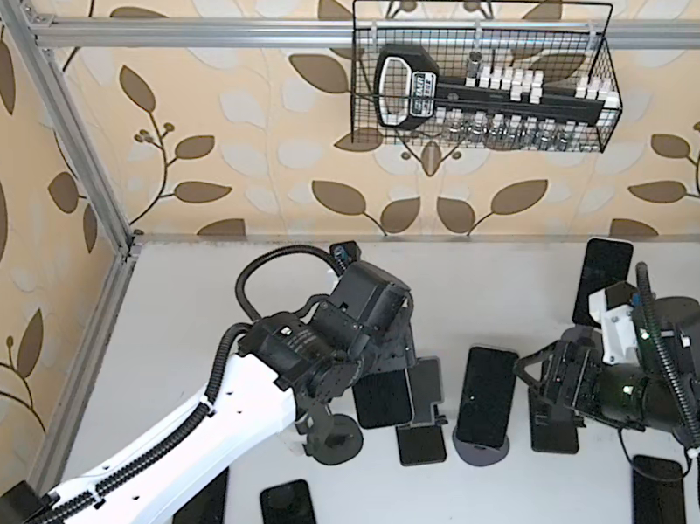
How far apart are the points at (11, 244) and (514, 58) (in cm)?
79.0
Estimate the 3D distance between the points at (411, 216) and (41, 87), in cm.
64.6
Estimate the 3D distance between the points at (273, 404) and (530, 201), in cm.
82.6
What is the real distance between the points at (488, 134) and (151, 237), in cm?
71.4
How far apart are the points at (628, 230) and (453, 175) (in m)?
0.37
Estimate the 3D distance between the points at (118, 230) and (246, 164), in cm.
30.0
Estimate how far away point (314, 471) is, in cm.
93.7
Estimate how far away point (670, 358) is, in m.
0.53
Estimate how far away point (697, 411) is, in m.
0.54
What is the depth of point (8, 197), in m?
0.92
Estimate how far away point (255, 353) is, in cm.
52.8
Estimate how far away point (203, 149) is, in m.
1.13
